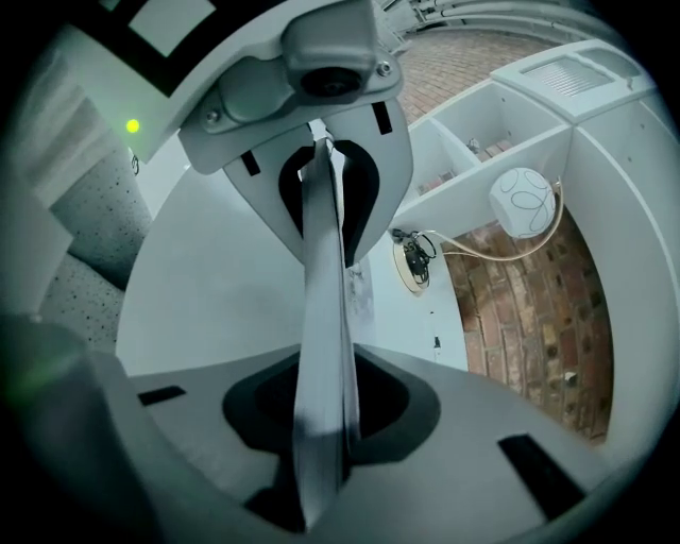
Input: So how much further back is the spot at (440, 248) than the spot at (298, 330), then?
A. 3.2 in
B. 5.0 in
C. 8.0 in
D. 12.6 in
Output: D.
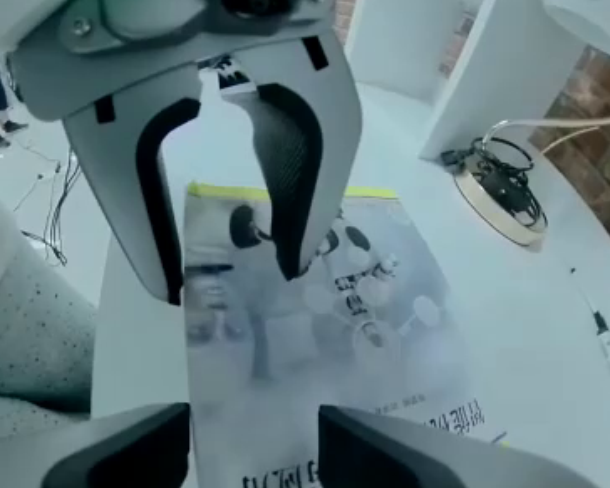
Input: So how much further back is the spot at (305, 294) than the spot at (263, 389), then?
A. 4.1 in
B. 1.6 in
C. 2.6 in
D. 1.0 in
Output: B.
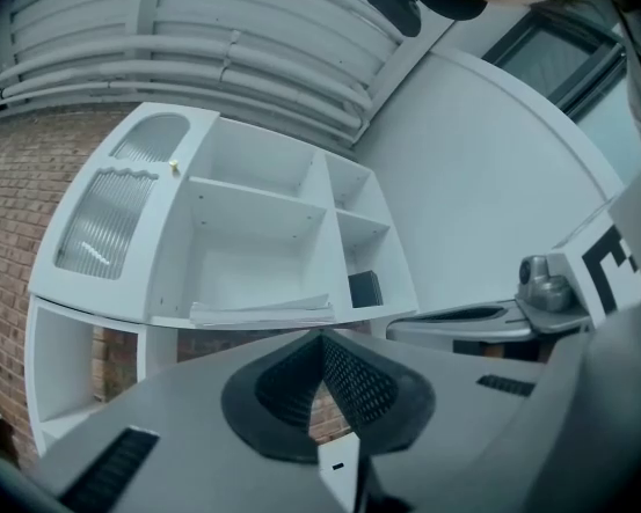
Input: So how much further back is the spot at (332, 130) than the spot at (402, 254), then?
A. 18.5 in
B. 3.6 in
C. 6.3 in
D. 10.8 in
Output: A.
